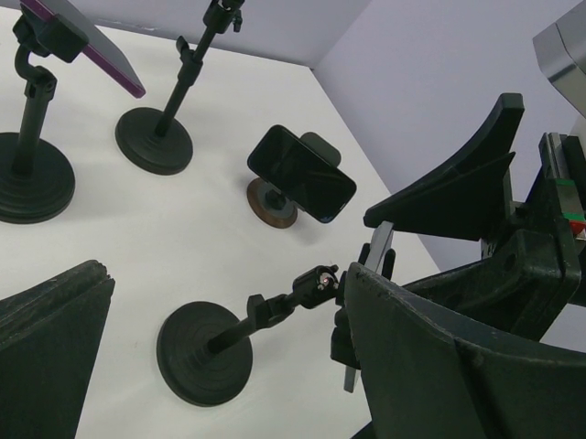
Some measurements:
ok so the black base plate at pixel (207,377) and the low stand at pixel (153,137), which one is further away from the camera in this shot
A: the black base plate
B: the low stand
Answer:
B
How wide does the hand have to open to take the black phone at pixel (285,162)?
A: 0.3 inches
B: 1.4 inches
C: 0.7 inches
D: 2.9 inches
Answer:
D
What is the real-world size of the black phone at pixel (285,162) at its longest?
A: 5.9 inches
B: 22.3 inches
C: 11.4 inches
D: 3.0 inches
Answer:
A
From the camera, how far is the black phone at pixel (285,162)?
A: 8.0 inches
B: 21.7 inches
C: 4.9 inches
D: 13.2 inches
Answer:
B
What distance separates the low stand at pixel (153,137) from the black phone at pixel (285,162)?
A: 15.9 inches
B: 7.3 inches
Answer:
B
